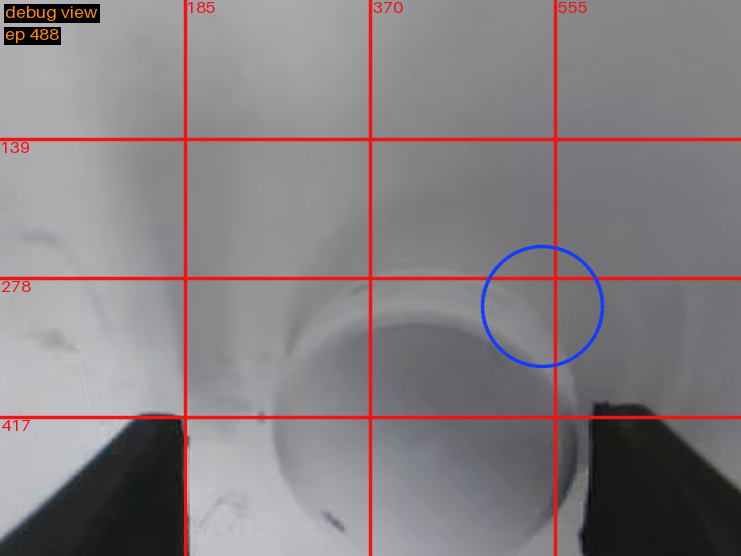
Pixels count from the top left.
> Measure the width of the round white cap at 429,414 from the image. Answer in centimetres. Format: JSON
{"value_cm": 3.6}
